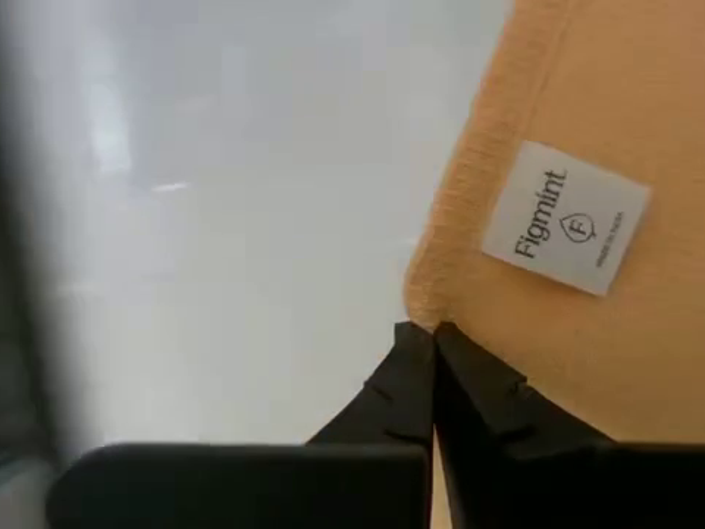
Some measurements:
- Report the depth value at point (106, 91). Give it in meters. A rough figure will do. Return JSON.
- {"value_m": 0.29}
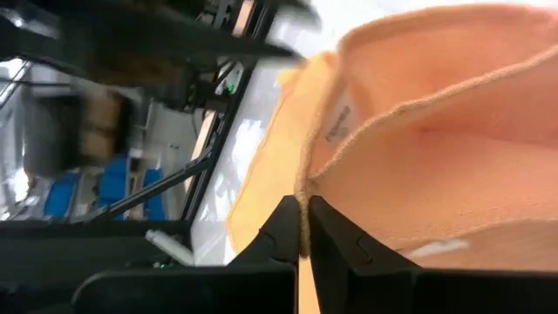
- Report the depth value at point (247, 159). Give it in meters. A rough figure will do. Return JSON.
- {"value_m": 0.49}
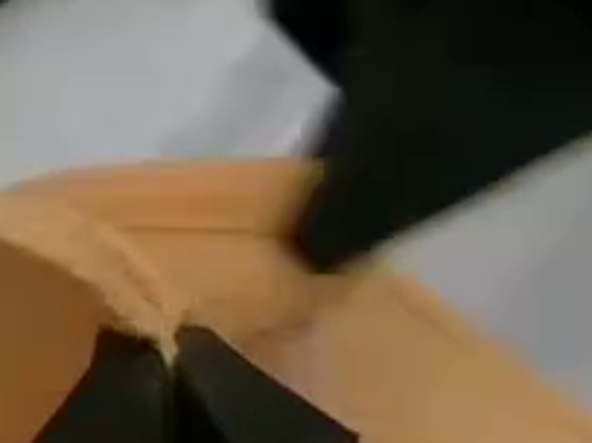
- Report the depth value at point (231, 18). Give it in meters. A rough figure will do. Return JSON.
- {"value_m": 0.45}
